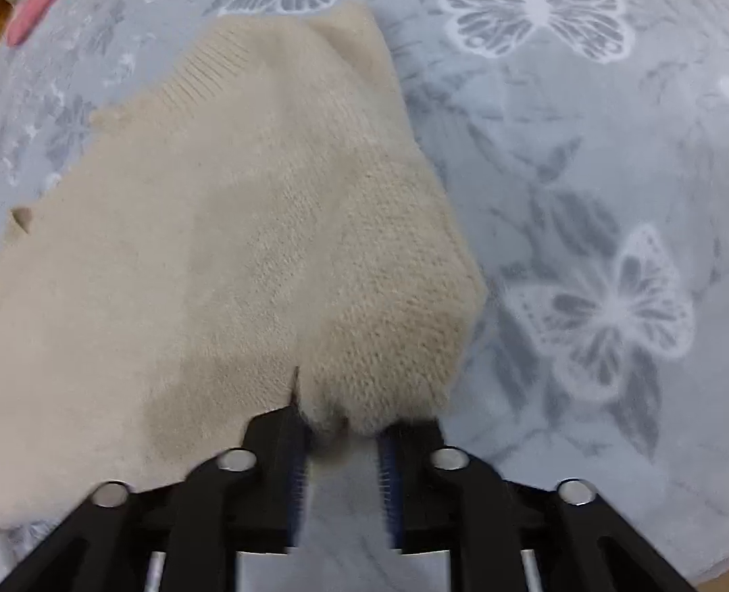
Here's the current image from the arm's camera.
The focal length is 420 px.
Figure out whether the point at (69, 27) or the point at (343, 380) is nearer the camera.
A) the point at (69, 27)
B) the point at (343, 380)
B) the point at (343, 380)
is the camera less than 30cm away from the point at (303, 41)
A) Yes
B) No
A) Yes
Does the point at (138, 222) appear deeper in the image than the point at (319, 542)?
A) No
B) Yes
B) Yes
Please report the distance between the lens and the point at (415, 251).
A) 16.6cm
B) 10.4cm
B) 10.4cm
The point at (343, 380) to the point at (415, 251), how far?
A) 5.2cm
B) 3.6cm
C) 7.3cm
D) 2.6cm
B) 3.6cm
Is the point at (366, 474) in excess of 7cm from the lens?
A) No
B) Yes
B) Yes
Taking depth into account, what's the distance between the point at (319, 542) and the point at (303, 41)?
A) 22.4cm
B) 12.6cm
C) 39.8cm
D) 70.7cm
A) 22.4cm
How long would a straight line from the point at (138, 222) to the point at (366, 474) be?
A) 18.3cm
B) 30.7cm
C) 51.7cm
A) 18.3cm
